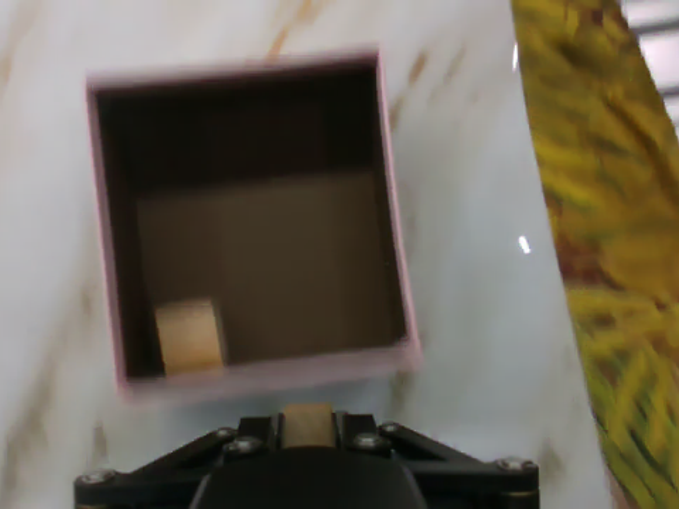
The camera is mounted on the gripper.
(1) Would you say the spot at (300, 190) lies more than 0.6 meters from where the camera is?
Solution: No
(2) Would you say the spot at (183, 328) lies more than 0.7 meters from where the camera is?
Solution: No
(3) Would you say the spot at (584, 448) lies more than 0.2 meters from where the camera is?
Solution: Yes
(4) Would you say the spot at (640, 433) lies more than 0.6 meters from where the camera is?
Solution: No
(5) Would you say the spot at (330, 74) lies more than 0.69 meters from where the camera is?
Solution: No
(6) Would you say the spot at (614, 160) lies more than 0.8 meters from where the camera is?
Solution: No
